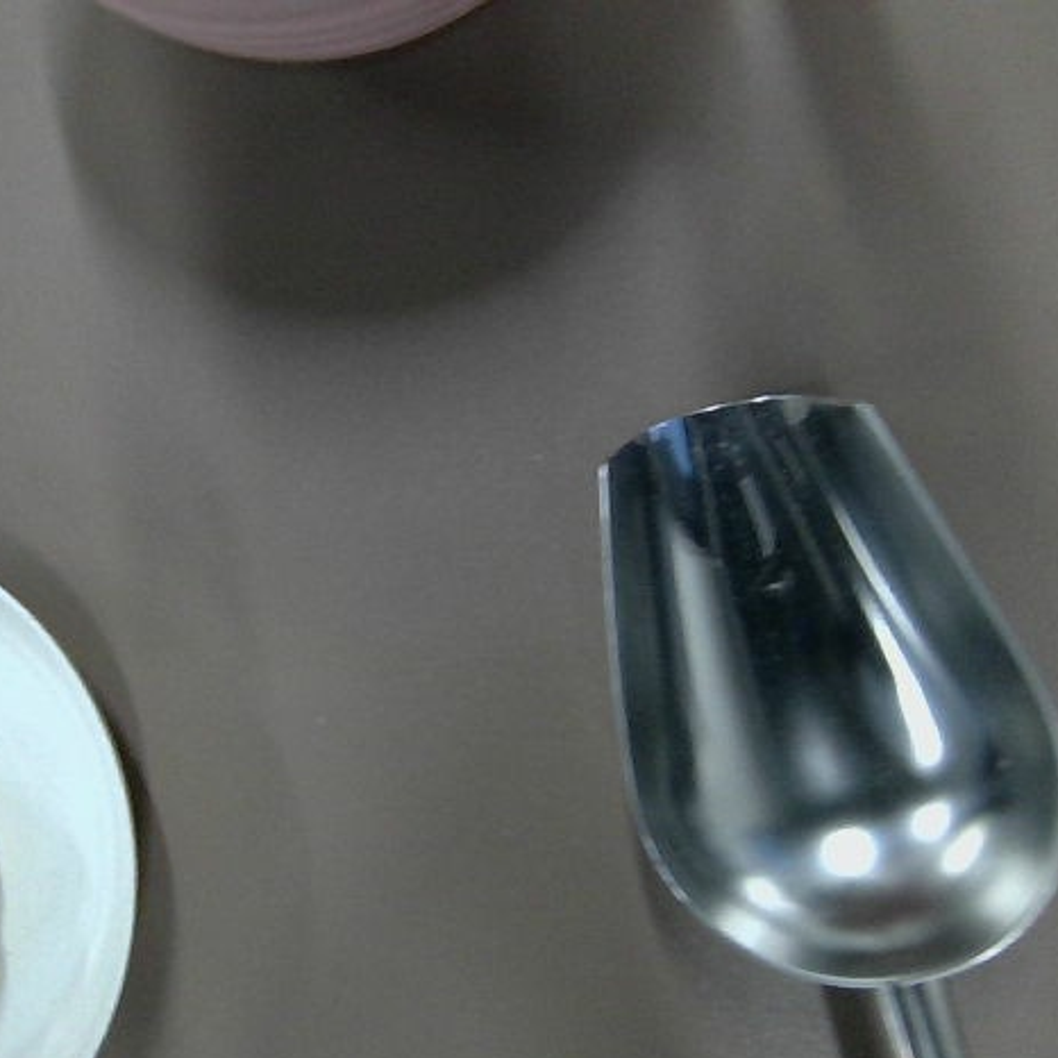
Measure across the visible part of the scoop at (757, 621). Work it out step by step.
True span ~ 15.0 cm
Opposite edges: (645, 431), (961, 967)
Span in the image = sqrt((961 - 645)**2 + (967 - 431)**2) = 622 px
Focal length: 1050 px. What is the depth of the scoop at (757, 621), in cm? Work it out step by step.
Depth = focal length * true span / span in the image = 1050 * 15.0 / 622 = 25.3 cm
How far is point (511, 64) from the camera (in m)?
0.317
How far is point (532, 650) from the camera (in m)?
0.305
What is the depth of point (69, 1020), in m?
0.315
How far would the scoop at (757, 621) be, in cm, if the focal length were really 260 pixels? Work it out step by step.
Depth = focal length * true span / span in the image = 260 * 15.0 / 622 = 6.3 cm
